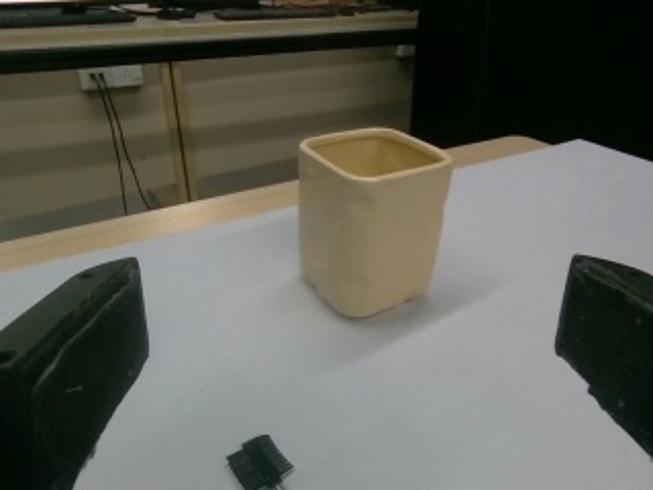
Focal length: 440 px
1. How far away does the spot at (268, 417) sit from the point where this was shot (millimetres)? Number only.
242
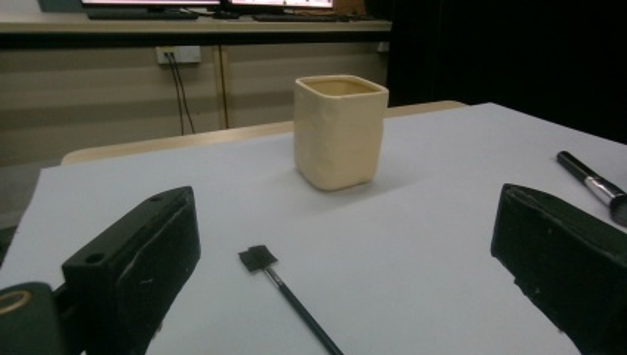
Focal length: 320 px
2. How far away does the spot at (142, 281) sit from the point where this was shot (millimetres)? Number only.
66
